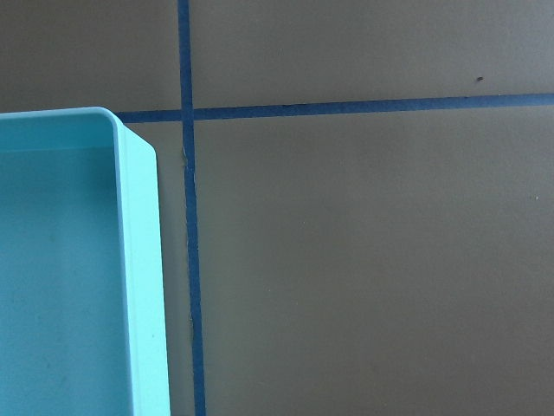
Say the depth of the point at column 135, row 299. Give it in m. 0.277 metres
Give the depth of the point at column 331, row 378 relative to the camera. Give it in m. 0.367 metres
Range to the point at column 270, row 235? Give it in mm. 365 millimetres
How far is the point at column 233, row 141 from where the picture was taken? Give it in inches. 14.3 inches
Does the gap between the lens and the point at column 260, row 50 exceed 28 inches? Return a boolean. False
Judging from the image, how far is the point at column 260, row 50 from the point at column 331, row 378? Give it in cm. 30.5 centimetres
